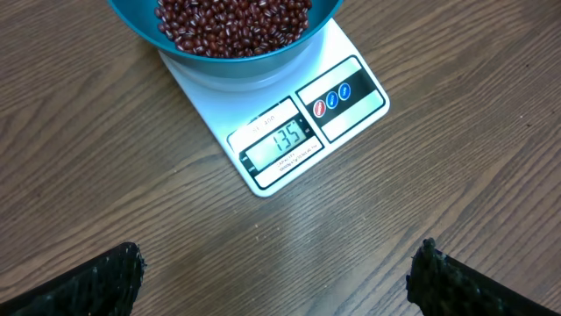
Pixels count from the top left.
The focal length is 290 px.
real distance the spot at pixel (474, 104) to the spot at pixel (228, 168) (cm) = 25.4
3D distance between the spot at pixel (125, 42) and the spot at pixel (138, 269) (cm) = 25.3
the spot at pixel (95, 263) depth (from camera) (cm) = 7.4
sensor-to-spot at pixel (189, 239) distance (cm) = 24.6
